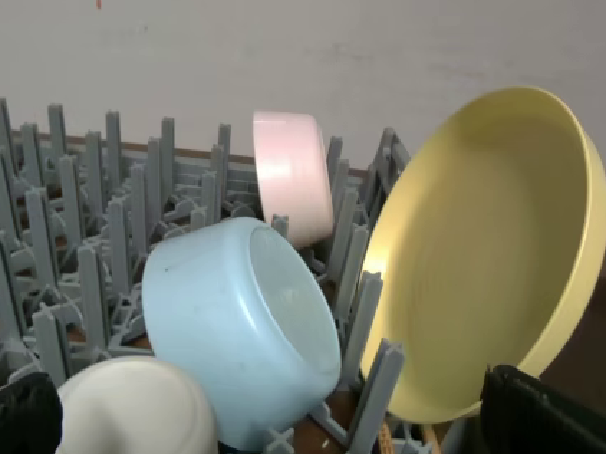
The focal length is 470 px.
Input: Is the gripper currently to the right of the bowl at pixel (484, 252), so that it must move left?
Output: no
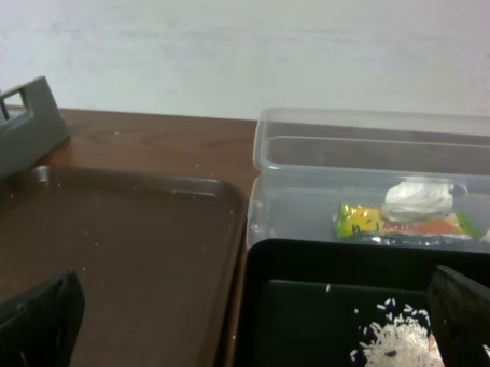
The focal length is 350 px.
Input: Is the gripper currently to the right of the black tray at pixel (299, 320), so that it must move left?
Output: no
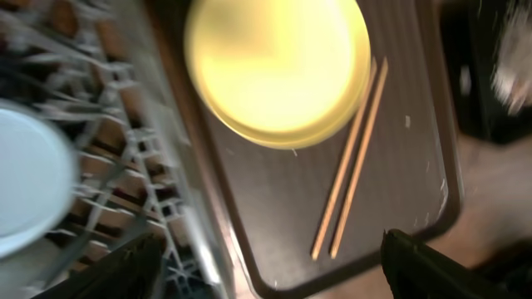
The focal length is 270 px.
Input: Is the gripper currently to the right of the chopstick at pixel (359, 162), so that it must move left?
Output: no
